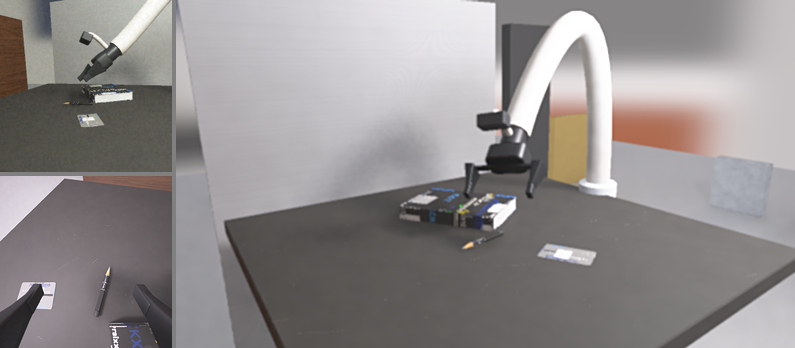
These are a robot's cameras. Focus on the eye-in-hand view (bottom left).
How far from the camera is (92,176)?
489 mm

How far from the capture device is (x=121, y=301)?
0.575ft

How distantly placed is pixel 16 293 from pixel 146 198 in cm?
43.8

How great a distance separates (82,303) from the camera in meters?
0.183

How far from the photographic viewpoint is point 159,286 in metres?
0.177

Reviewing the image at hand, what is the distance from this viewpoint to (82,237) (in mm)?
252

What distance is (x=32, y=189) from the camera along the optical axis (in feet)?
6.241

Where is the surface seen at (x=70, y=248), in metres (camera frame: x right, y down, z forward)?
(-0.042, -0.035, 0.241)

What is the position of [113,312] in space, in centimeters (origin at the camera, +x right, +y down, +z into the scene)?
(4.9, 9.2, 16.9)

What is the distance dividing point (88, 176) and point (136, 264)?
0.568 m

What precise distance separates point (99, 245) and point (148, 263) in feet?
0.369

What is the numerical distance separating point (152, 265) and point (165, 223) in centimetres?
12.6

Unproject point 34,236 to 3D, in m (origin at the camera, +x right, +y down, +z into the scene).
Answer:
(-0.158, -0.078, 0.279)

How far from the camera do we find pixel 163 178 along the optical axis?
1.226ft

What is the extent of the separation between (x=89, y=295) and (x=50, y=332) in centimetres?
9.8

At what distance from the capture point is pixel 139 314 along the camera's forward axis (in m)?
0.163

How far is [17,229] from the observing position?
0.304 metres
